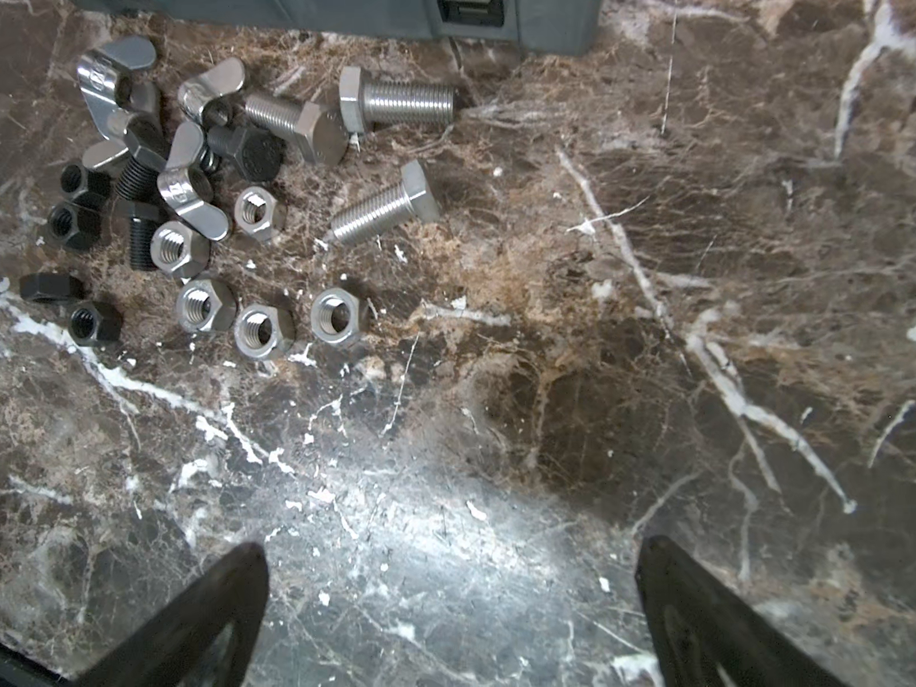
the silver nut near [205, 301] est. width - 1.1in
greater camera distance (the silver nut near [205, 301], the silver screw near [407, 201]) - the silver nut
